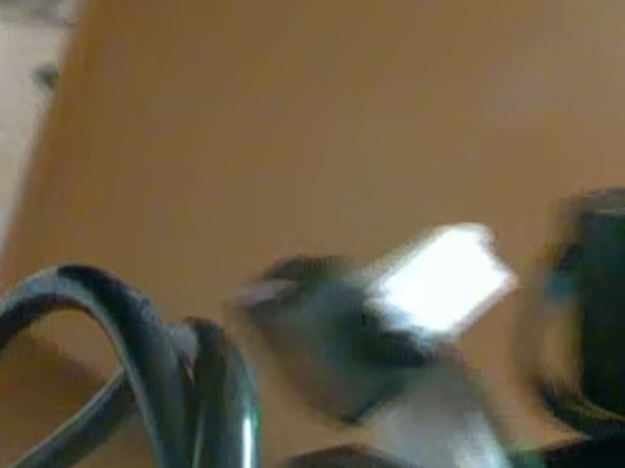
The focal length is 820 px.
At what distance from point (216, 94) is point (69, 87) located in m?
0.195

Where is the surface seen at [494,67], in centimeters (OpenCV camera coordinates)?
(17.7, -16.4, 83.7)

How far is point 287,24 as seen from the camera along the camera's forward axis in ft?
2.942

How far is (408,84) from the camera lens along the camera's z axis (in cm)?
86.6

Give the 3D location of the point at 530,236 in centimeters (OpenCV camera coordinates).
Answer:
(21.3, 0.3, 84.6)

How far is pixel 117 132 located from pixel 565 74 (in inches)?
19.67

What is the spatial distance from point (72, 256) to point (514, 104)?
1.811ft

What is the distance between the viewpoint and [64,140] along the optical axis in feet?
3.260

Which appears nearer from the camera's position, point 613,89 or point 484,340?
point 613,89

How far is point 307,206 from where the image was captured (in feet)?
3.007

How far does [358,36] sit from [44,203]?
1.453 ft

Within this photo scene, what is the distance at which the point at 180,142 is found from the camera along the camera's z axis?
0.952 metres

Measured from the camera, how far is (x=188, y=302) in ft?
3.192

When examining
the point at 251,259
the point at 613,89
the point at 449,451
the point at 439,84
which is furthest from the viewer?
the point at 251,259

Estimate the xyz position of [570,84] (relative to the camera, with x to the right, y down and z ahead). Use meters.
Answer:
(0.243, -0.142, 0.817)

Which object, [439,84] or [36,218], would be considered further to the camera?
[36,218]

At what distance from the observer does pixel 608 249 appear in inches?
9.06

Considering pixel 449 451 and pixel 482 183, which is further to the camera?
pixel 482 183

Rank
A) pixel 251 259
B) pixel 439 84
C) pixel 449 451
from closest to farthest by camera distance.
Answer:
pixel 449 451 → pixel 439 84 → pixel 251 259

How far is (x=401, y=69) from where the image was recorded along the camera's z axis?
86.7 cm

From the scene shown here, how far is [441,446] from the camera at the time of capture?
213mm

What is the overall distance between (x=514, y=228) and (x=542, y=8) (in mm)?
214

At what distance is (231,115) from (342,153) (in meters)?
0.136
